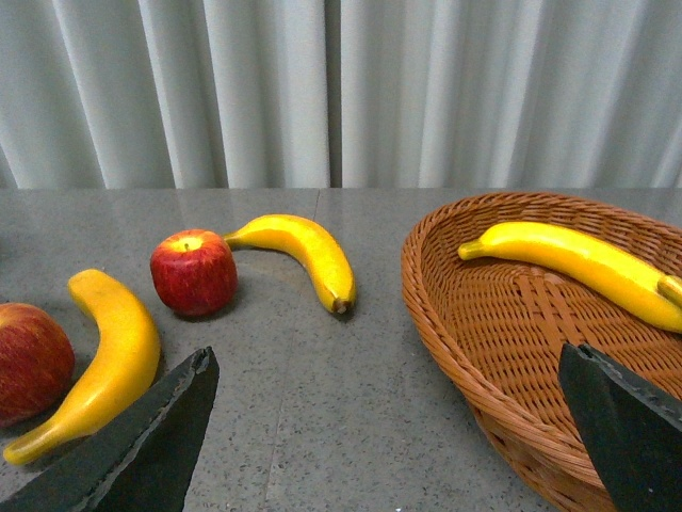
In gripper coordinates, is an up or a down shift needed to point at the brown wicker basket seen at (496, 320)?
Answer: Down
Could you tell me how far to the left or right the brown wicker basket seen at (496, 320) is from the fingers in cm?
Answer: Right 11.5 cm
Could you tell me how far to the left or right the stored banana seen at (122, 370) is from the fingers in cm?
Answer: Left 14.6 cm
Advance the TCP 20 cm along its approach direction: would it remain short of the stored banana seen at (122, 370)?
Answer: No
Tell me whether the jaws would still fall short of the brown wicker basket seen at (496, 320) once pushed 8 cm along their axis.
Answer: Yes
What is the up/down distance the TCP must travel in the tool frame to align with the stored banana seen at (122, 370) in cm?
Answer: Down 12.1 cm
